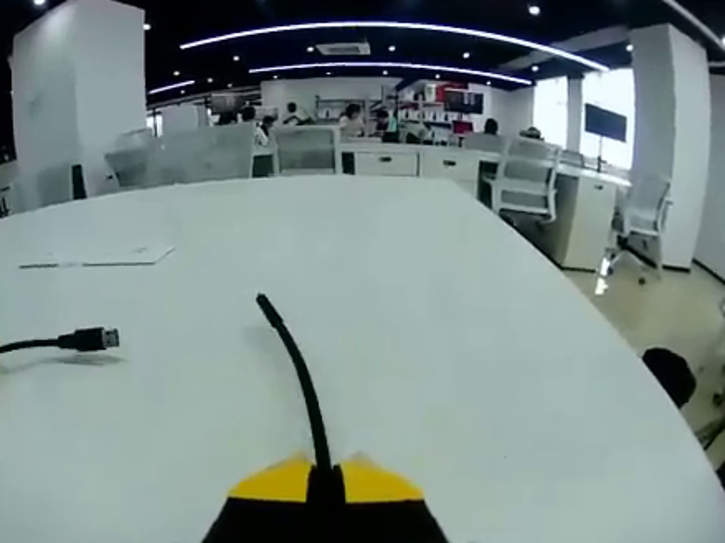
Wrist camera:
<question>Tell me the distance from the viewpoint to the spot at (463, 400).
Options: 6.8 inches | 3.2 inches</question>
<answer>6.8 inches</answer>
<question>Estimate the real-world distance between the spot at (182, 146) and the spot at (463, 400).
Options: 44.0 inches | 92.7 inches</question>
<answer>44.0 inches</answer>
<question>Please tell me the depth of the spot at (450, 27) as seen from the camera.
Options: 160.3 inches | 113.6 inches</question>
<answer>160.3 inches</answer>
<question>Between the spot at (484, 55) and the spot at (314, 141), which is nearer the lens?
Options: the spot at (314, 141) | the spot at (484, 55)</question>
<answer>the spot at (314, 141)</answer>
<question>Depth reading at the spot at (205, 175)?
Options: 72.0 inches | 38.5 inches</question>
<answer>38.5 inches</answer>
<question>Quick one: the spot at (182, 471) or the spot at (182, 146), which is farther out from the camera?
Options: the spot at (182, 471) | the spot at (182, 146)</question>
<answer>the spot at (182, 146)</answer>
